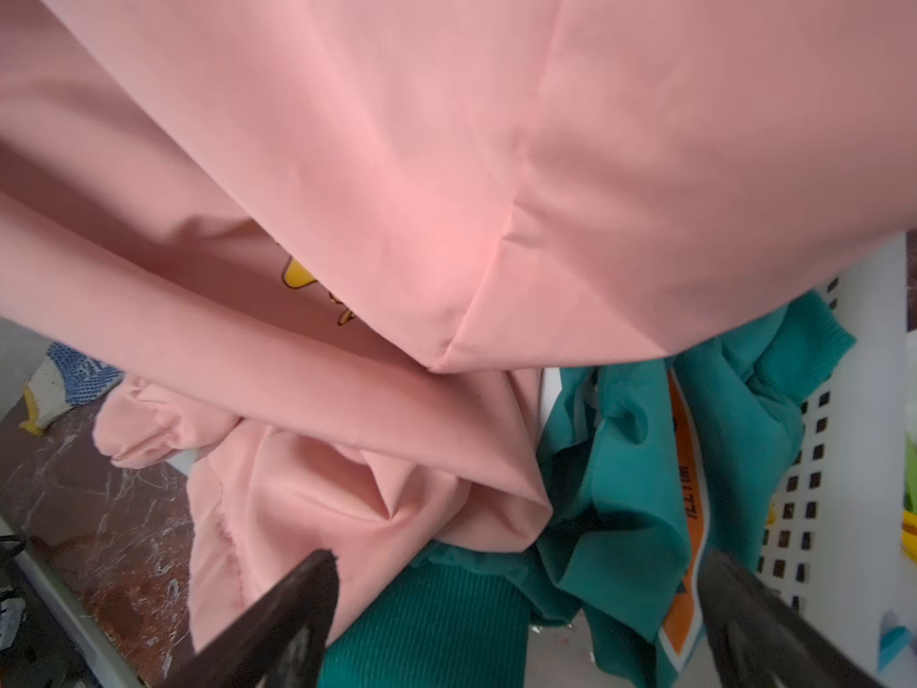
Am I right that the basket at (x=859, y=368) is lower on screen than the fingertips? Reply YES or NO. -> NO.
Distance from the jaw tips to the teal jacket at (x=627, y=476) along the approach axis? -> Roughly 2.7 centimetres ahead of the tips.
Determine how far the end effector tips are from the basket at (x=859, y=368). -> The gap is 14.4 centimetres.
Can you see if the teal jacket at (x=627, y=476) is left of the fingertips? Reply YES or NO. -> NO.
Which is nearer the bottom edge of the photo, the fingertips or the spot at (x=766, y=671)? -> The spot at (x=766, y=671) is nearer the bottom of the photo than the fingertips.
